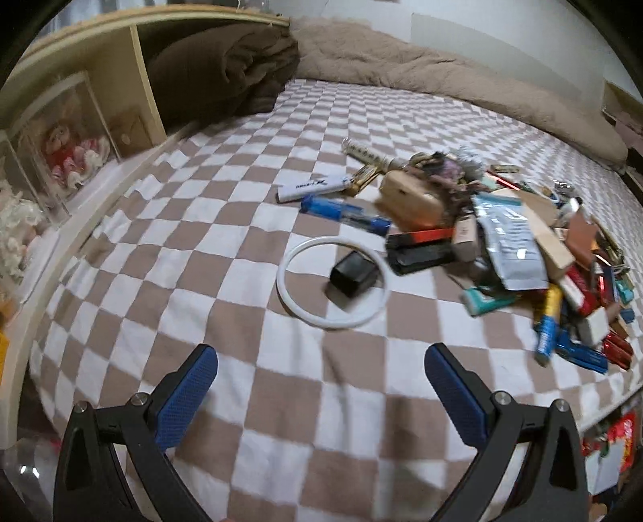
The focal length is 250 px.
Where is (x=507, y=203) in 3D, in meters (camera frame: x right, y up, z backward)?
(0.193, 0.074, -0.191)

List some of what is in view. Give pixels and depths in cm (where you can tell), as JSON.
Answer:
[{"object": "wooden shelf", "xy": [133, 80]}, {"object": "small black box", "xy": [354, 275], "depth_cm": 15.5}, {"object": "dark folded blanket", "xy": [225, 68]}, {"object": "white ring", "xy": [289, 297]}]

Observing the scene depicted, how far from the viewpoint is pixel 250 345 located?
144mm

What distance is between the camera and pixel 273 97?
468 millimetres

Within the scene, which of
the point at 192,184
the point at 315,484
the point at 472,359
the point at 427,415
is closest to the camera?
the point at 315,484

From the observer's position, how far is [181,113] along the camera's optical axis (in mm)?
339

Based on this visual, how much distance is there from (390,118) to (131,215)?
21.15 inches

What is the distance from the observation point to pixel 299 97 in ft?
1.749

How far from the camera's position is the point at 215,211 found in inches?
8.87

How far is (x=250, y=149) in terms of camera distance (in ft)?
1.045

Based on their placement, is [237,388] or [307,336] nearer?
[237,388]

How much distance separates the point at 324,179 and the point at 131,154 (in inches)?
14.61

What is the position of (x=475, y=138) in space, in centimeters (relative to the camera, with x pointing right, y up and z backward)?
(36.9, 32.5, -43.2)

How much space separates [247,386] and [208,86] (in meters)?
0.429

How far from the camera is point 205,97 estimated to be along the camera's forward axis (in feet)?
1.015

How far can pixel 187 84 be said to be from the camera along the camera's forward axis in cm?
27.5

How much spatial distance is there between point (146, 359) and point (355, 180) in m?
0.260

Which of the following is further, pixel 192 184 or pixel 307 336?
pixel 192 184
